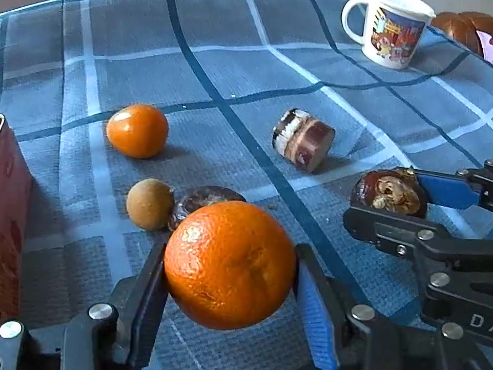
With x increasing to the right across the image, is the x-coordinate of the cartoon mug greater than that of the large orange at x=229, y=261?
yes
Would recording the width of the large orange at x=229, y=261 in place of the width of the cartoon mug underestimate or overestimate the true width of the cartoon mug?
underestimate
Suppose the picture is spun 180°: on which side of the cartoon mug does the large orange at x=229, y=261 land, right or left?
right
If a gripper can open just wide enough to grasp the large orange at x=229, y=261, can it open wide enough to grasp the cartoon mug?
no
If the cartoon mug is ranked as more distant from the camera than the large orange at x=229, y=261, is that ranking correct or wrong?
correct
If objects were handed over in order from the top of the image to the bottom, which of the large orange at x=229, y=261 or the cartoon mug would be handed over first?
the cartoon mug
